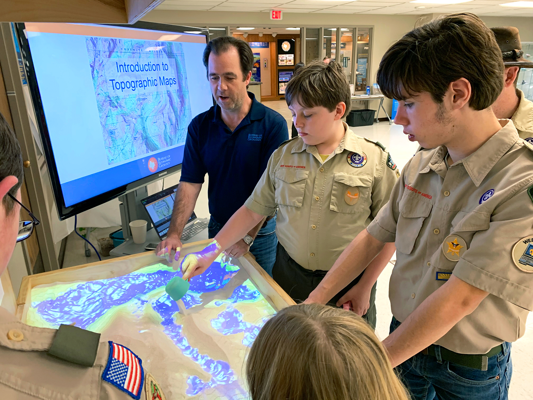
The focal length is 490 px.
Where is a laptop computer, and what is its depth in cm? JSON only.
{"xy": [164, 215], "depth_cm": 219.2}
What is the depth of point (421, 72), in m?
1.212
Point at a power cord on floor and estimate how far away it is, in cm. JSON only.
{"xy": [83, 238], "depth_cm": 247.3}
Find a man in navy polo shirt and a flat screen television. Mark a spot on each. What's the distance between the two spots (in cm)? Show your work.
Man in navy polo shirt: at (227, 153), depth ~ 204.6 cm
Flat screen television: at (112, 103), depth ~ 200.6 cm
Difference in the image plane ~ 50.6 cm
Depth difference = 204.6 - 200.6 = 4.0 cm
Distance = sqrt(difference in the image plane**2 + depth difference**2) = sqrt(50.6**2 + 4.0**2) = 50.8 cm
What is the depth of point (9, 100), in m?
2.080
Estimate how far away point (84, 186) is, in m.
1.879
